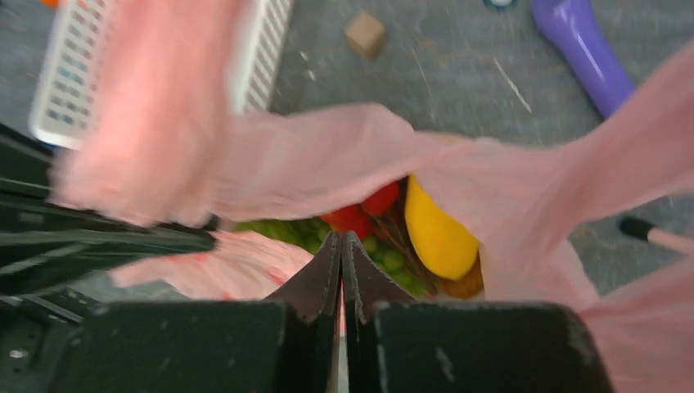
<question>depth of the surface at x=674, y=244
In centimeters, please. Format: JSON</question>
<answer>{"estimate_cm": 30.3}</answer>
<question>Which is the far one, the surface at x=186, y=210 or the surface at x=611, y=286? Format: JSON</question>
<answer>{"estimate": "surface at x=611, y=286"}</answer>
<question>Between the surface at x=654, y=19 and the surface at x=674, y=244, what's the distance? In centimeters, please. Format: JSON</question>
<answer>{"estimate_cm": 23.7}</answer>
<question>Compute the depth of the surface at x=507, y=57 in camera coordinates. In centimeters, please. Format: JSON</question>
<answer>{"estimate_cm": 37.8}</answer>
<question>Tell me the distance from the camera to the surface at x=71, y=334. In centimeters, please. Format: JSON</question>
<answer>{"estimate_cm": 40.6}</answer>
<question>At what distance from the camera does the surface at x=654, y=19 appear? In centimeters, please. Format: JSON</question>
<answer>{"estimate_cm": 36.5}</answer>
<question>In this image, is the surface at x=52, y=87 over 20 centimetres away from the camera? Format: JSON</question>
<answer>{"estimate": true}</answer>
